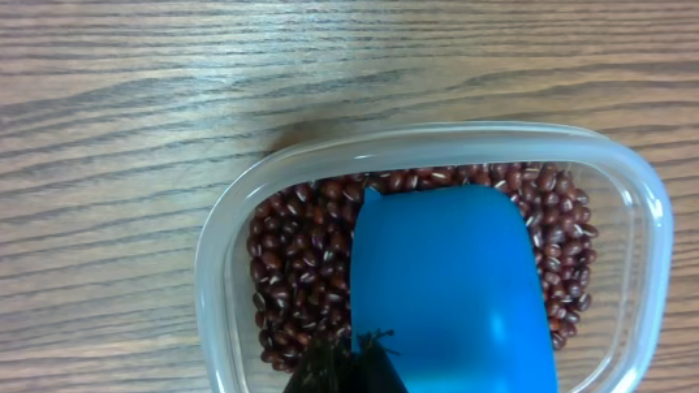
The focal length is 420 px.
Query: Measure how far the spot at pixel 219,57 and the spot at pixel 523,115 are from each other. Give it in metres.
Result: 0.142 metres
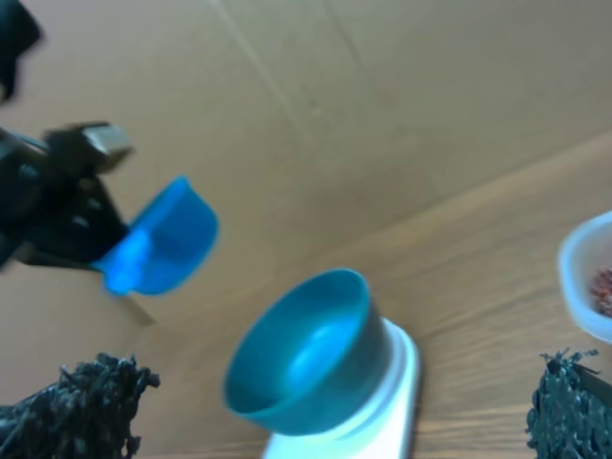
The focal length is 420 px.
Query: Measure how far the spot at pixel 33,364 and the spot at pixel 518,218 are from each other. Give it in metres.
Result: 0.995 metres
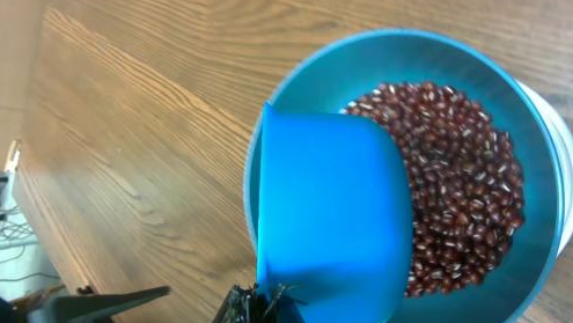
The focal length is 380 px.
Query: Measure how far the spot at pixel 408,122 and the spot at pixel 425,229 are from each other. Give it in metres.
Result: 0.065 metres
